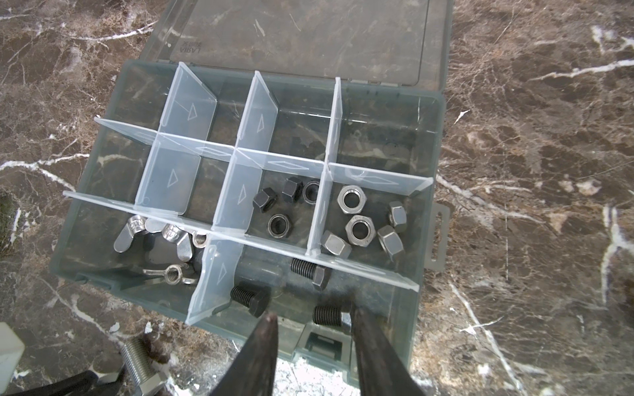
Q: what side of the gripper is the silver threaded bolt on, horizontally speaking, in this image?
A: Left
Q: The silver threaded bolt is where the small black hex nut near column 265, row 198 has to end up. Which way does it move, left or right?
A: Left
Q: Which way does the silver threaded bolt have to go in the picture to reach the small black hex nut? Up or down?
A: Up
